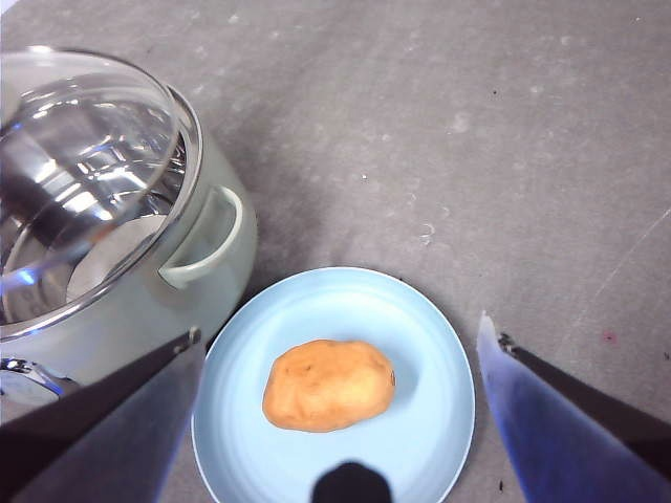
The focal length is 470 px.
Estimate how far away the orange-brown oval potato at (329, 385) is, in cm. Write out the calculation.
Physical span ≈ 8.4 cm
Edges: (266, 385), (394, 385)
Apparent span = 394 - 266 = 128 px
Distance from the camera = focal length · physical span / apparent span = 470 · 8.4 / 128 = 30.8 cm
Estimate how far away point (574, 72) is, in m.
0.484
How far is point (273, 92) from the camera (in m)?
0.547
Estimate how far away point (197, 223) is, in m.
0.307
